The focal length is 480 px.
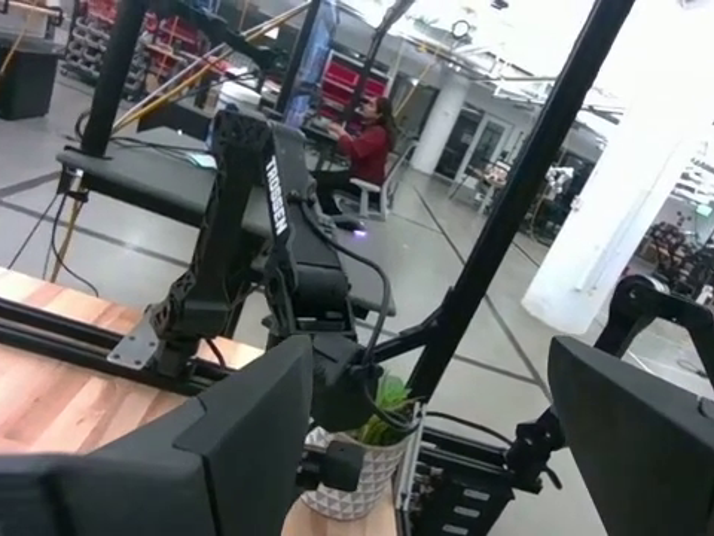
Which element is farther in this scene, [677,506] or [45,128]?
[45,128]

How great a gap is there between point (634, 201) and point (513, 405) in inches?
81.38

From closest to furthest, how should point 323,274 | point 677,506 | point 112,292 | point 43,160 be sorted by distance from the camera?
point 677,506, point 323,274, point 112,292, point 43,160

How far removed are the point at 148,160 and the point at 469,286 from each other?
0.898 m

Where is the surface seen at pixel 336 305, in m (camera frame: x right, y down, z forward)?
(-0.020, 0.039, 0.491)

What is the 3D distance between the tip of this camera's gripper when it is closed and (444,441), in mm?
736

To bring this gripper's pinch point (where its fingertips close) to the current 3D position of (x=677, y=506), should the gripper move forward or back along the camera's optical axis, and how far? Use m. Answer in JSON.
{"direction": "back", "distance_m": 0.046}

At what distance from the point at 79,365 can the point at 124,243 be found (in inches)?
98.63

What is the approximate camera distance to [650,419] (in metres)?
0.068

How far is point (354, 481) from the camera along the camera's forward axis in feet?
1.592

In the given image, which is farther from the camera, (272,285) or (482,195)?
(482,195)

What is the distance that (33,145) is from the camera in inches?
153.54

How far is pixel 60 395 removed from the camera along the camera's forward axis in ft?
2.134

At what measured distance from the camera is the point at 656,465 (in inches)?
2.62

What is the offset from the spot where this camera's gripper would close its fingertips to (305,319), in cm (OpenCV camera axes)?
(-6.7, 3.0, 36.4)

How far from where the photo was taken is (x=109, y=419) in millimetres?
643

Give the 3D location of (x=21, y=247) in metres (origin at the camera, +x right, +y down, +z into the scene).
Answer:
(-1.710, -0.102, 2.561)

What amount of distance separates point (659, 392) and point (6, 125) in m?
5.008

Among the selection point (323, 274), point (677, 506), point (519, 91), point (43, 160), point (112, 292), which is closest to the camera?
point (677, 506)

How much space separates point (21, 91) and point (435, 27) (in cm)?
381.3

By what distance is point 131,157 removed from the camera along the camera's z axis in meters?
1.173

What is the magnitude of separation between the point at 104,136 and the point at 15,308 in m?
0.479

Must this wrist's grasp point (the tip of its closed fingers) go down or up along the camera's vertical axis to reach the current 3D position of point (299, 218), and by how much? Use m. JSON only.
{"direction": "up", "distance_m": 0.074}

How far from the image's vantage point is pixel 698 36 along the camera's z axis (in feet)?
11.603

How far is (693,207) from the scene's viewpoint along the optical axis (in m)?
4.745

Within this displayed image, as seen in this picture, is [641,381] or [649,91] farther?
[649,91]

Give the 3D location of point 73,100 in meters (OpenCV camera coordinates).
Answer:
(-2.969, -1.758, 5.244)
